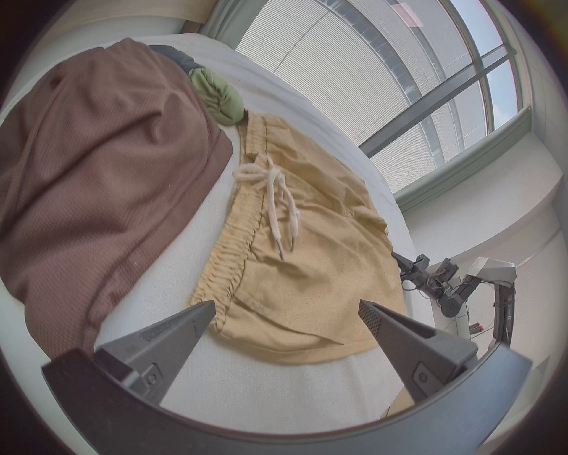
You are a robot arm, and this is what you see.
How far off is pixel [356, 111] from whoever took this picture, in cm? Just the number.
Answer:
100.7
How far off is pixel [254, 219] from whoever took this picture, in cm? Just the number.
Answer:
15.2
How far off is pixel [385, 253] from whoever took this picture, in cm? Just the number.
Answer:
35.8
